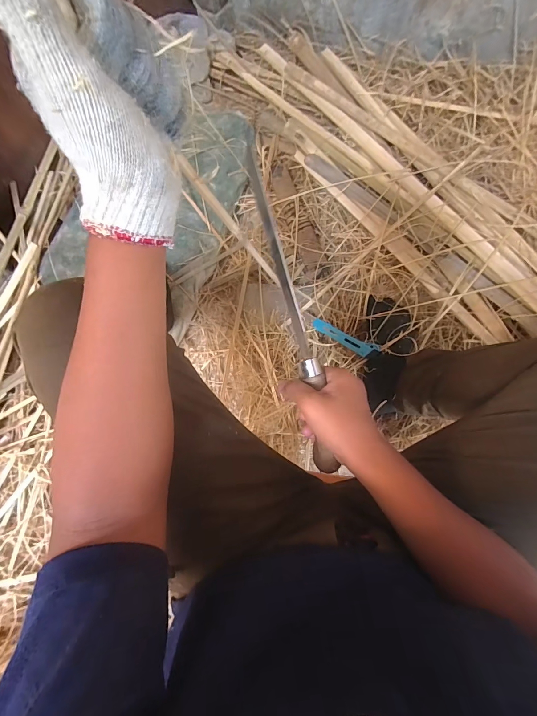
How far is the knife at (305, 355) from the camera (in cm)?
36.8
